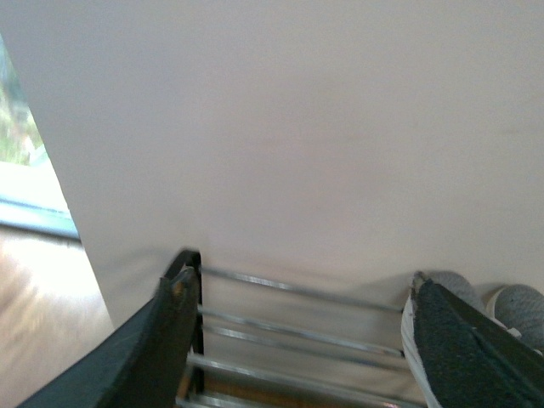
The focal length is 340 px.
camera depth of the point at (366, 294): 502 mm.
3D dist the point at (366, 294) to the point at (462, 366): 448 mm.
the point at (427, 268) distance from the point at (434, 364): 404 mm.
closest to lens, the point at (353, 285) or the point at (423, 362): The point at (423, 362).
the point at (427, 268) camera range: 452 mm.
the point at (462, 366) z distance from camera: 75 mm.
